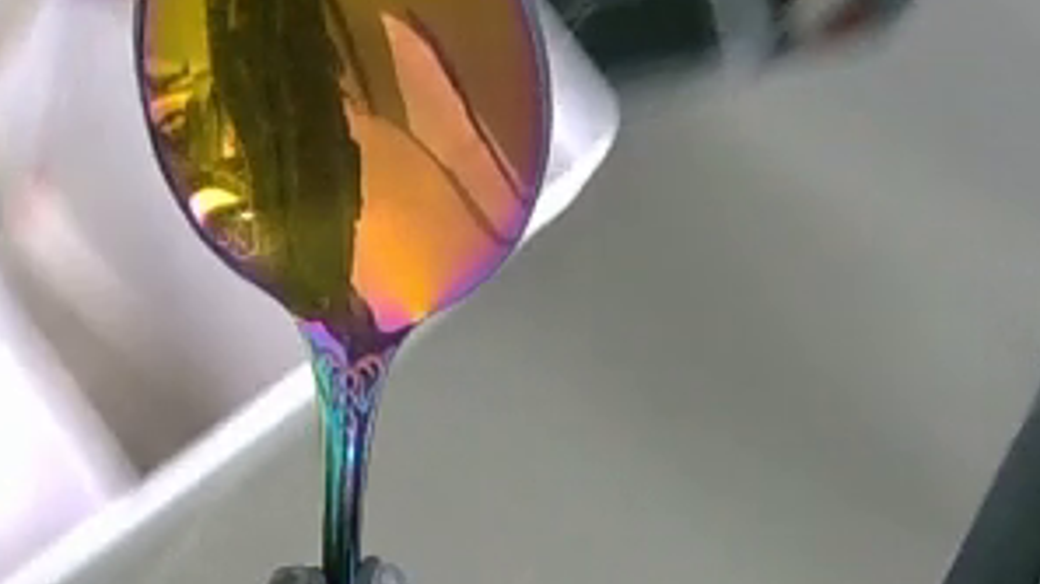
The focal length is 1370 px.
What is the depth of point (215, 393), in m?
0.35
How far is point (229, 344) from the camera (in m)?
0.35
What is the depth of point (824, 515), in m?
0.40
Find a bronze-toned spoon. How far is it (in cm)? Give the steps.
Pixel: (337, 40)
Endpoints: (201, 230), (547, 96)
Size in the image = sqrt((547 - 201)^2 + (230 - 96)^2) = 371 px
Physical size ≈ 3.2 cm
Depth = focal length * physical size / size in the image = 1370 * 3.2 / 371 = 11.8 cm
